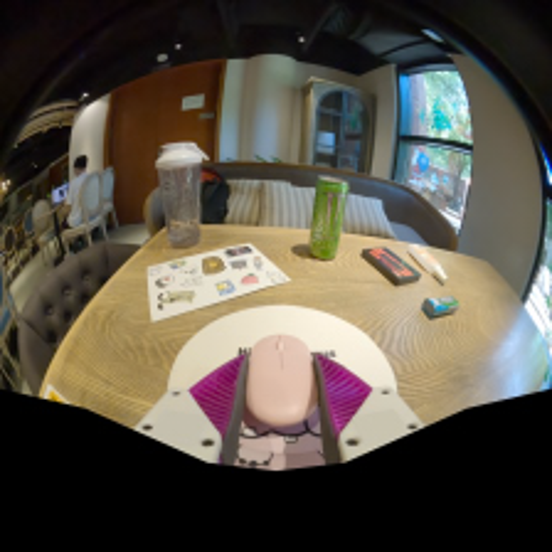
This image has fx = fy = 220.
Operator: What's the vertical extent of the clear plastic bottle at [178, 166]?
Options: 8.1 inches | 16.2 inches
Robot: 8.1 inches
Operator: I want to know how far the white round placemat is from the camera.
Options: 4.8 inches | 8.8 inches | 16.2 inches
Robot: 8.8 inches
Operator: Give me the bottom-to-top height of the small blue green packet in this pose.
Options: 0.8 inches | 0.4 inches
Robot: 0.8 inches
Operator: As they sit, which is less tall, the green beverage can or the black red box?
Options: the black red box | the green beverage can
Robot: the black red box
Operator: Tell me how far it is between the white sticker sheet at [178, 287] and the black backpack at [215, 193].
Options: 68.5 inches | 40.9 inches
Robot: 40.9 inches
